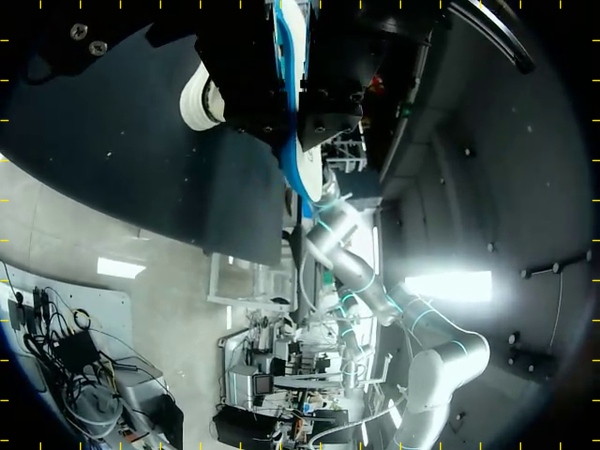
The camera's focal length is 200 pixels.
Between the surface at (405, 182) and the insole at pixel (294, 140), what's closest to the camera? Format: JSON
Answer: {"estimate": "insole at pixel (294, 140)"}
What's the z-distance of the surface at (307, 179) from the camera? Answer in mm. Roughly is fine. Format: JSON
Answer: {"estimate_mm": 123}
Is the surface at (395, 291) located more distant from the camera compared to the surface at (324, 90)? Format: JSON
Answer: {"estimate": true}
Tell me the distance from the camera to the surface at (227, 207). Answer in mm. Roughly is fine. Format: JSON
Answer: {"estimate_mm": 362}
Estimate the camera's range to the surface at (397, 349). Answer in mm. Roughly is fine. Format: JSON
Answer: {"estimate_mm": 3350}
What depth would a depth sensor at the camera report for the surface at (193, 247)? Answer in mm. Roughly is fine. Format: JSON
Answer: {"estimate_mm": 1257}
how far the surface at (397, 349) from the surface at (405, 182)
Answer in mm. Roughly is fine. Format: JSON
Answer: {"estimate_mm": 4020}
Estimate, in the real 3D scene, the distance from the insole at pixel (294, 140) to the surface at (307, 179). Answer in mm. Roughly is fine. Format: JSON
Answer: {"estimate_mm": 30}
